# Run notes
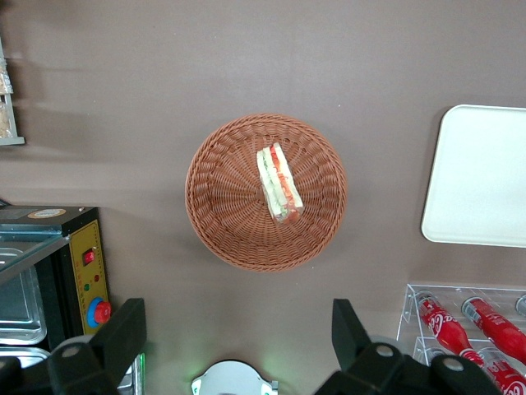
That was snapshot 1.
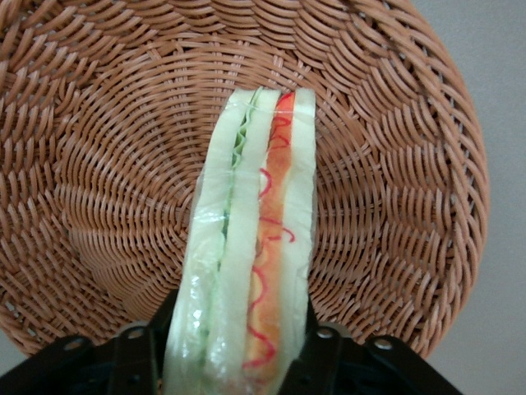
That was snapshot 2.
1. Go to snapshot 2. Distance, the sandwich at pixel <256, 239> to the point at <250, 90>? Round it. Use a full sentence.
A straight line from the sandwich at pixel <256, 239> to the point at <250, 90> would be 10 cm long.
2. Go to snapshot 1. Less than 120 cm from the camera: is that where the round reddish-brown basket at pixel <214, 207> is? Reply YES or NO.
YES
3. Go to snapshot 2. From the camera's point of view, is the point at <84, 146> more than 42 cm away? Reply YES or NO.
NO
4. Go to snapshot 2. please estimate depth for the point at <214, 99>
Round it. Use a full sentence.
Seen from the camera, the point at <214, 99> lies at a depth of 19 cm.
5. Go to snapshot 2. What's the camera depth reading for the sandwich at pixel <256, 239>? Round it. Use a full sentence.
The sandwich at pixel <256, 239> is at a depth of 12 cm.
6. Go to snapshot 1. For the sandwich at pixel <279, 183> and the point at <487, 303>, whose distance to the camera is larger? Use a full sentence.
Depth comparison of the sandwich at pixel <279, 183> and the point at <487, 303>: the farther is the point at <487, 303>.
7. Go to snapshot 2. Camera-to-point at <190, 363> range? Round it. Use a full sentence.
Measured from the camera, the point at <190, 363> is 11 cm away.
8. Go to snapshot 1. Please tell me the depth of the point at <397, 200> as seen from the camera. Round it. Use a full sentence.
The camera sees the point at <397, 200> at a depth of 63 cm.
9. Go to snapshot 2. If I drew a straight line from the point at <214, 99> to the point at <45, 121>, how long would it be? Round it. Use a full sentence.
The direct distance between the point at <214, 99> and the point at <45, 121> works out to 10 cm.
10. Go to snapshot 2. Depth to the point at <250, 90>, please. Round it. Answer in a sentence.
The distance between the camera and the point at <250, 90> comes out to 18 cm.
